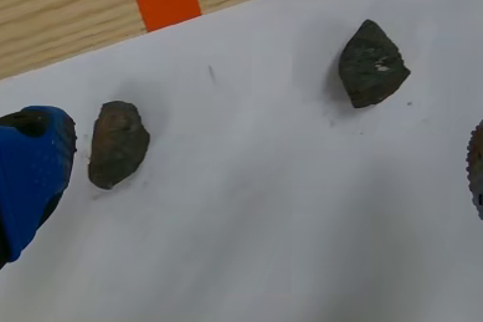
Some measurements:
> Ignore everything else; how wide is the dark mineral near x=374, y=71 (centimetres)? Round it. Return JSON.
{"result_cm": 2}
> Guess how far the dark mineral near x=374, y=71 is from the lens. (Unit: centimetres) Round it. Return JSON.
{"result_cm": 16}
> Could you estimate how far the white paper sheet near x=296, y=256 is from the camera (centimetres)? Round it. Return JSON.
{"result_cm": 19}
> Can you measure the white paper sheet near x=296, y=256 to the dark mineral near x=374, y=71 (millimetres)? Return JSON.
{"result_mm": 78}
